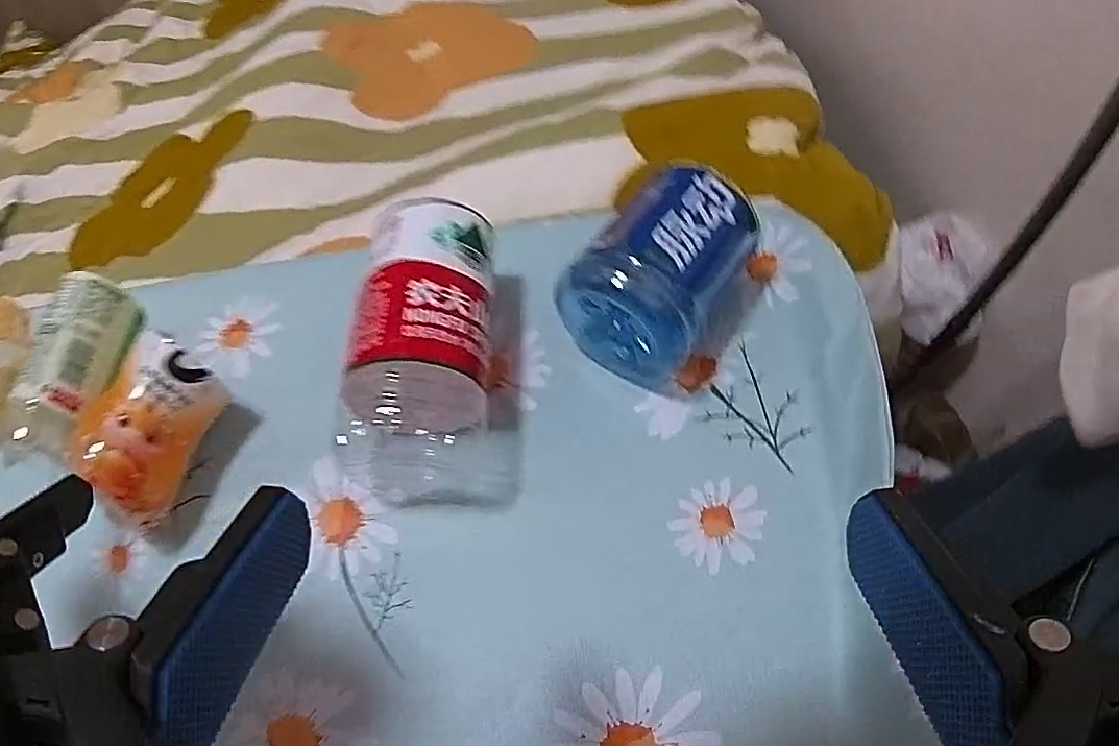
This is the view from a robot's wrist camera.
Operator: Working leftmost-first in the camera view, which should be grasped before the other, the red-label cup at pixel (430, 349) or the blue cup at pixel (658, 270)?
Robot: the red-label cup
Operator: In a horizontally flipped copy of this image, which side of the red-label cup at pixel (430, 349) would the blue cup at pixel (658, 270) be on, right or left?
Robot: left
